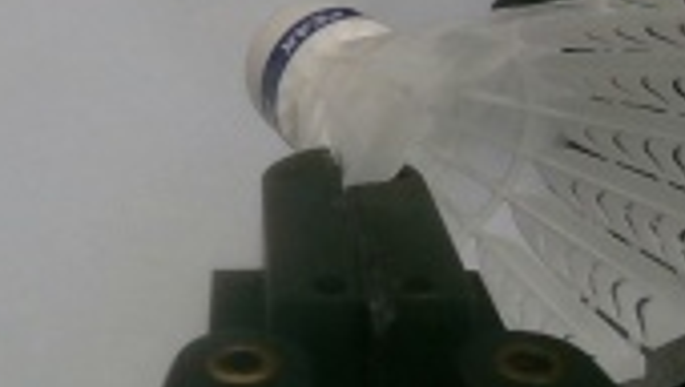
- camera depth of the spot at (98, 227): 373 mm.
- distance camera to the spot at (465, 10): 545 mm.
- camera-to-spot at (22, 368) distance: 335 mm.
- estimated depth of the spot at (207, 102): 426 mm.
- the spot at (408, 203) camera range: 109 mm.
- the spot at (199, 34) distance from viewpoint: 439 mm.
